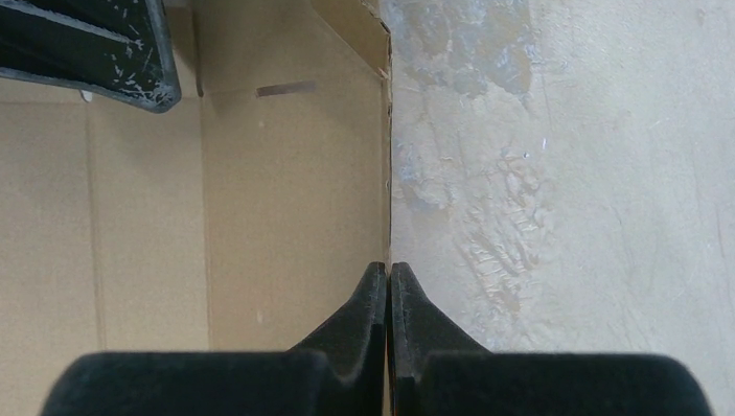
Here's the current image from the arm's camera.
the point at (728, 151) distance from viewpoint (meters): 0.281
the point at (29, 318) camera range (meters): 0.219
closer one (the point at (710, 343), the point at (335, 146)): point at (335, 146)
